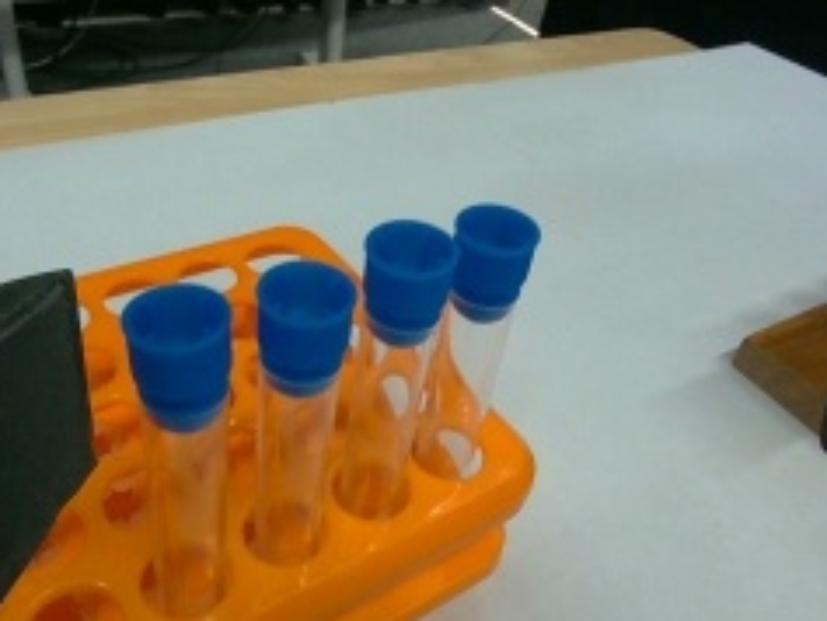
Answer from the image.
To reach the blue-capped tube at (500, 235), which way would the blue cap at (176, 315) need to slide across the image, right or left? Format: JSON
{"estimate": "right"}
Is the blue cap at (176, 315) wider than 1 in in width? Format: JSON
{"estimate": false}
